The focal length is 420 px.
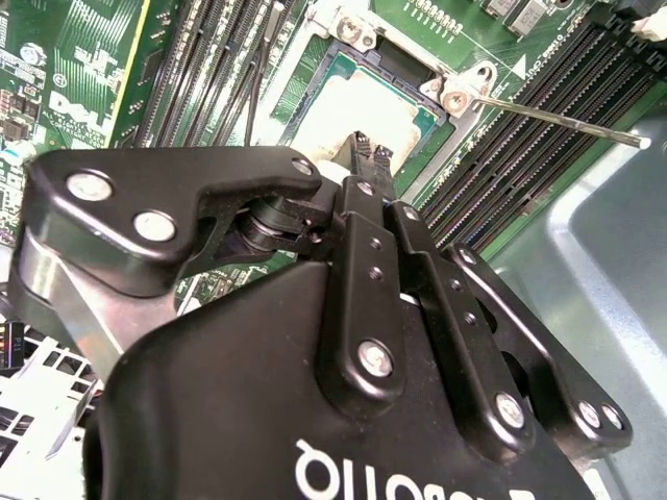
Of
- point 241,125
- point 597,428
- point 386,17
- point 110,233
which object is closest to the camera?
point 110,233

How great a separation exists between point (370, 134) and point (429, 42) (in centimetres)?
3.8

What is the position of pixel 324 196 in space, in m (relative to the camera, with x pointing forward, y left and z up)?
(0.129, 0.002, 0.016)

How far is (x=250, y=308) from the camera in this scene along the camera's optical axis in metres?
0.073

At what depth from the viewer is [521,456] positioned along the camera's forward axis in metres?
0.076

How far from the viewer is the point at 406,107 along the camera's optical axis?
0.507ft

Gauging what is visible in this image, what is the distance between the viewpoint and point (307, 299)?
0.083m

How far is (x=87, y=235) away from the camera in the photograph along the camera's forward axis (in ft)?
0.220

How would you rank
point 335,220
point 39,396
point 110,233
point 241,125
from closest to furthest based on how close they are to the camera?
point 110,233, point 335,220, point 241,125, point 39,396

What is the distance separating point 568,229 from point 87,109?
20.6 cm

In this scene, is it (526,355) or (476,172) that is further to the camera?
(476,172)

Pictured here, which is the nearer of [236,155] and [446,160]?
[236,155]

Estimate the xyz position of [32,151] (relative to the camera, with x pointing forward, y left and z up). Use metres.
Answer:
(0.178, 0.130, 0.042)

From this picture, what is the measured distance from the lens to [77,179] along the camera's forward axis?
0.071m

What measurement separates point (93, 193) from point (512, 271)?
0.564ft

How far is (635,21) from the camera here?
0.131 metres

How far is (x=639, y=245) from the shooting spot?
0.469ft

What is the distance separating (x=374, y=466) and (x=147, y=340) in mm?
39

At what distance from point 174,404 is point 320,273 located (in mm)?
44

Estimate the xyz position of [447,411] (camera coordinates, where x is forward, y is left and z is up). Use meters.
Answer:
(0.077, -0.022, -0.031)

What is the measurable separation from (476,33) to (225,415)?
0.147 metres

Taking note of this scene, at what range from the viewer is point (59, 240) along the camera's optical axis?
6.9 cm

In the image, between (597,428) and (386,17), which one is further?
(386,17)
